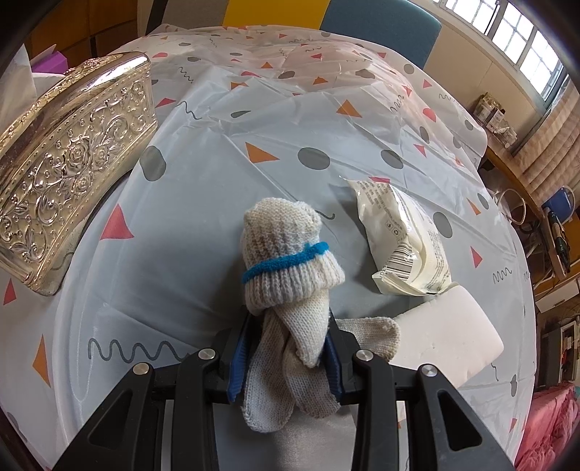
Query: Looking at this photo, what's the depth of the surface at (x=285, y=318)? I need it in centimetres.
Result: 9 centimeters
Query: I'd like the distance from the camera to the surface at (x=270, y=295). I need it in centimetres.
Result: 9 centimeters
Query: Work out which of the surface at (x=250, y=87) and the surface at (x=198, y=113) is closer to the camera.
Result: the surface at (x=198, y=113)
Query: Find the depth of the surface at (x=198, y=147). I need it in centimetres.
Result: 17 centimeters
Query: How far would I have to move to get from the surface at (x=270, y=295) to the surface at (x=198, y=113) in a straight line? I need it in centimetres.
Result: 22 centimeters
Query: does the camera sit more than 40 centimeters from the surface at (x=269, y=134)
Result: no
Query: Compute the norm of the vector from the surface at (x=438, y=195) to the surface at (x=198, y=147). I need it in centimetres.
Result: 26 centimeters
